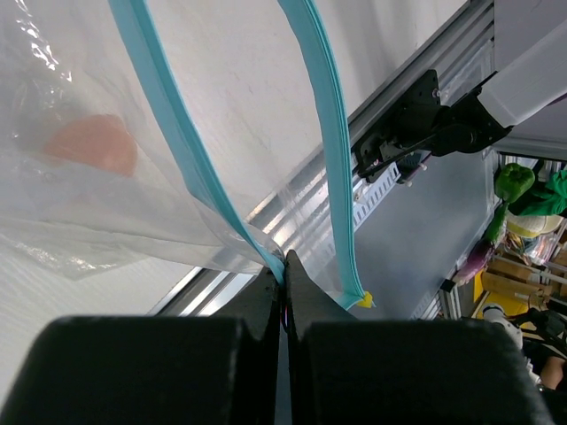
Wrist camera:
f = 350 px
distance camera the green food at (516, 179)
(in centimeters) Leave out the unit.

81.7

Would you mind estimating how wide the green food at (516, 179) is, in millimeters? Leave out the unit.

69

